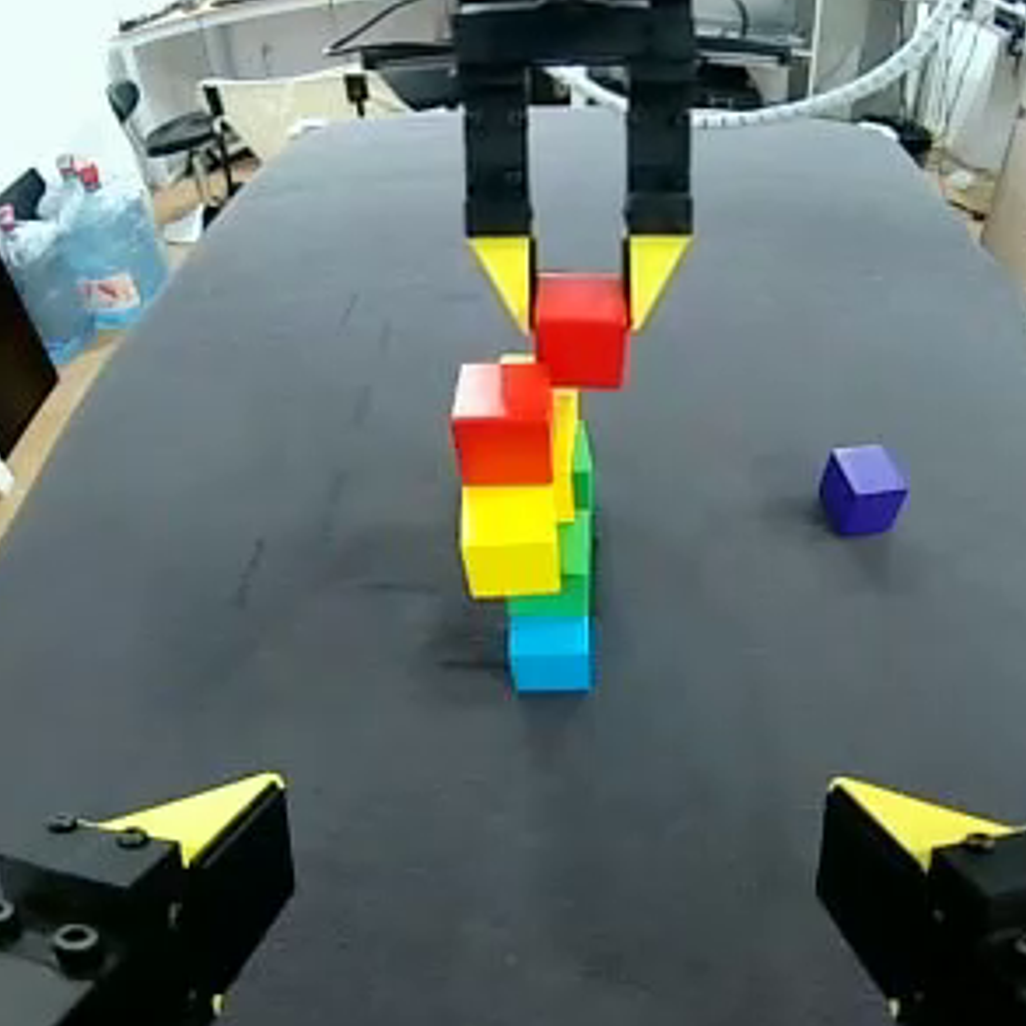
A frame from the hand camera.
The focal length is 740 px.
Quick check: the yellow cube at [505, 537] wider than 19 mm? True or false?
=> true
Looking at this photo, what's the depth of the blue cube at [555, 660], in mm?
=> 276 mm
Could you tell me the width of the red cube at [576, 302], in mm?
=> 31 mm
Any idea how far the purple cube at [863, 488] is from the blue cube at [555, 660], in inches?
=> 6.4 in
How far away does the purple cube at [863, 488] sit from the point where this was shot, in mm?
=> 317 mm
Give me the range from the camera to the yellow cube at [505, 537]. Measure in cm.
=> 23.1 cm
